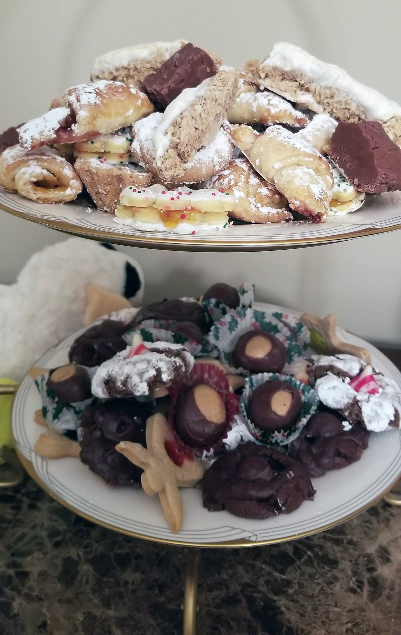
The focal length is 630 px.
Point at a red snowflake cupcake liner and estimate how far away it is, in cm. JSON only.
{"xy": [213, 383], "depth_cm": 34.6}
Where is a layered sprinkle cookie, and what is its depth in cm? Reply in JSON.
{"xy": [173, 208], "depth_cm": 25.1}
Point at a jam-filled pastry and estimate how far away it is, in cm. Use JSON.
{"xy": [87, 114], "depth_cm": 27.2}
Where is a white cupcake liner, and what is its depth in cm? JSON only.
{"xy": [244, 324], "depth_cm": 39.9}
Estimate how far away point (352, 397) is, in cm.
33.6
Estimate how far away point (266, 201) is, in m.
0.277
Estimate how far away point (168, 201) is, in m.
0.250
